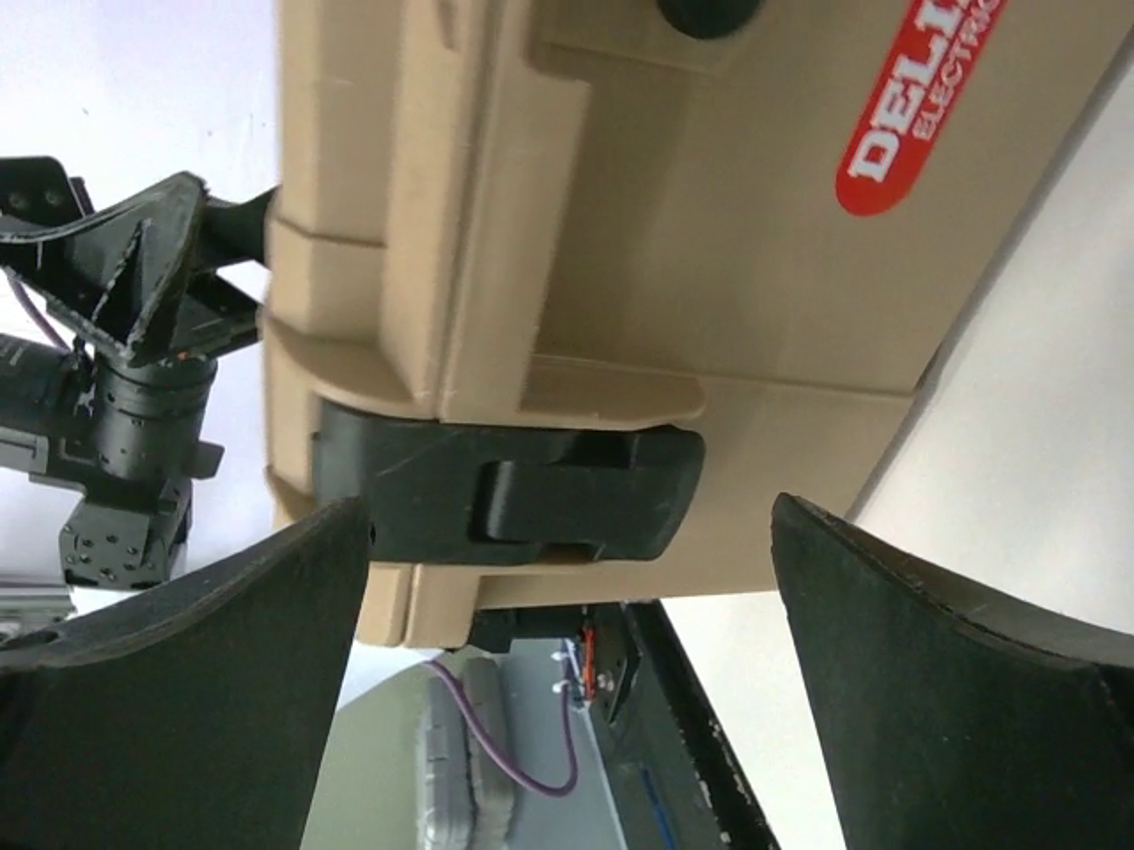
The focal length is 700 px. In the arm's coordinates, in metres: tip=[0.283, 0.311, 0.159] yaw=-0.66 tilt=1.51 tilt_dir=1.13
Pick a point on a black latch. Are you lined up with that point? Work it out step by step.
Black latch: pixel (505, 489)
Where the gripper would land if lowered vertically: (1085, 545)
Offset right in the picture ≈ -0.040 m
Offset up in the picture ≈ 0.016 m
Picture right, in the arm's axes = (cos(yaw), sin(yaw)) = (cos(-0.66), sin(-0.66)) = (0.790, -0.613)
Picture up, in the arm's axes = (-sin(yaw), cos(yaw)) = (0.613, 0.790)
Move = offset right · picture right + offset up · picture up = -0.040 · (0.790, -0.613) + 0.016 · (0.613, 0.790) = (-0.022, 0.037) m
Goal = tip + move = (0.283, 0.311) + (-0.022, 0.037) = (0.261, 0.348) m
Distance to move = √((-0.022)² + 0.037²) = 0.043 m
Lined up (within 0.02 m)? 0.043 ≥ 0.02, so no
